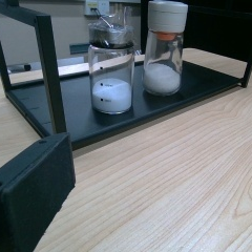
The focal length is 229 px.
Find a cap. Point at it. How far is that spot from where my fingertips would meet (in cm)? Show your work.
Where the fingertips would meet: pixel (176, 141), depth ~ 11.4 cm
Cap: pixel (167, 17), depth ~ 37.2 cm
Ahead = object depth - fingertip depth = 37.2 - 11.4 = 25.8 cm
Right of the fingertips ~ 0.7 cm
Down from the fingertips ~ -18.6 cm
Distance = sqrt(ahead**2 + right**2 + down**2) = sqrt(25.8**2 + 0.7**2 + (-18.6)**2) = 31.8 cm
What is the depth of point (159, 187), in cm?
25.6
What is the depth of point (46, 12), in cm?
149.6
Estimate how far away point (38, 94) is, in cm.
41.0
